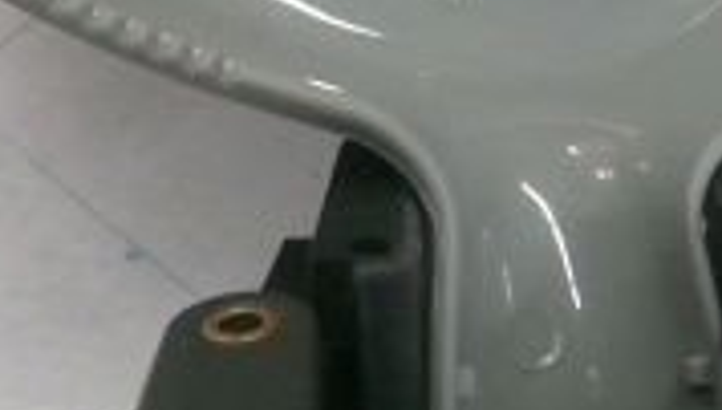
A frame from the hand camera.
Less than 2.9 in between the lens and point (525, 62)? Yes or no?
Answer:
No
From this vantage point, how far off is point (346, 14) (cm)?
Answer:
11.5 cm
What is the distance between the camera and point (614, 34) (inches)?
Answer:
4.7 in
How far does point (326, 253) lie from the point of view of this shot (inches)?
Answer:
3.2 in
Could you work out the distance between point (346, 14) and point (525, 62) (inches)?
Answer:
0.9 in
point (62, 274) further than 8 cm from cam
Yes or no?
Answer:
Yes
